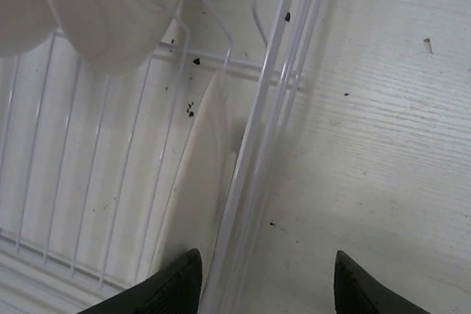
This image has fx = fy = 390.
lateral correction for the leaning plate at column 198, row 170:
Left
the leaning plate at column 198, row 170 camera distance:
5.9 inches
